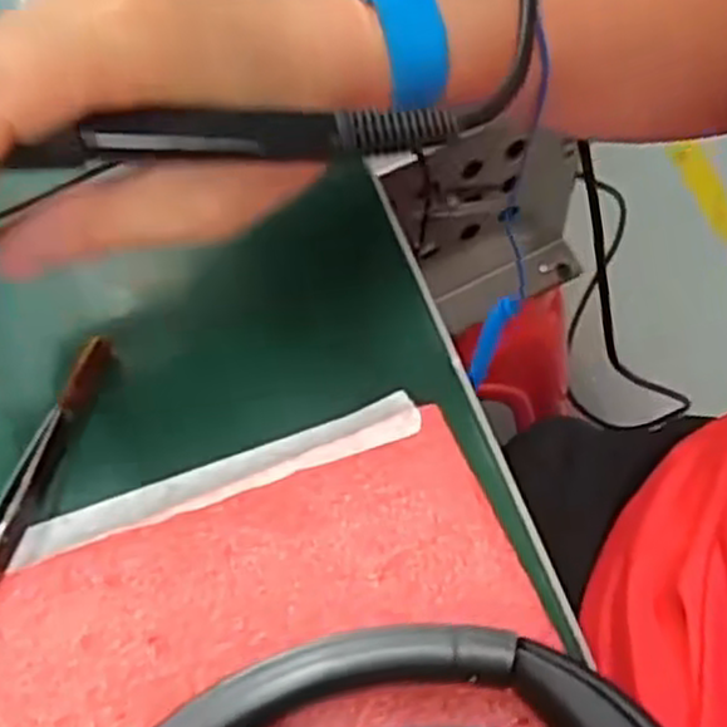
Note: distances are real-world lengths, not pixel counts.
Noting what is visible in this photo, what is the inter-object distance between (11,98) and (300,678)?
145mm

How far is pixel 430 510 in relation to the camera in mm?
269

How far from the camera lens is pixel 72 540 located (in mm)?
278

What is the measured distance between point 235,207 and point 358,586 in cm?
10.7

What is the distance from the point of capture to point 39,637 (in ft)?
0.846

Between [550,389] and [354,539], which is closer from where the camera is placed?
[354,539]

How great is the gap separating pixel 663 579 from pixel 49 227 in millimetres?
279

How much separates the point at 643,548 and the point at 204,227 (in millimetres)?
257

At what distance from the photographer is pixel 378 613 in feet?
0.838

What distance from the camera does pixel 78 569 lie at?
267 millimetres

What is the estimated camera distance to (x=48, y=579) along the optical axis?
26.6 centimetres

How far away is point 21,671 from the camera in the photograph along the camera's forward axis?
0.833 ft

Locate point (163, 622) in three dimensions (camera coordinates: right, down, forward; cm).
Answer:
(-5.6, 7.3, 25.8)

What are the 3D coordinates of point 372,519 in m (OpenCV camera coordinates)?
(0.003, 0.046, 0.269)

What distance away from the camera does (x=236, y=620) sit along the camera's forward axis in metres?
0.256

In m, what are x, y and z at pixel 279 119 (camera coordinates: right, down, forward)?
(-0.020, -0.058, 0.248)

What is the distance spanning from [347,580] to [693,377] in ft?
2.296

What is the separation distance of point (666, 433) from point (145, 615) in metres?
0.373

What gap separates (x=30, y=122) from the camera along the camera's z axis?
220 millimetres
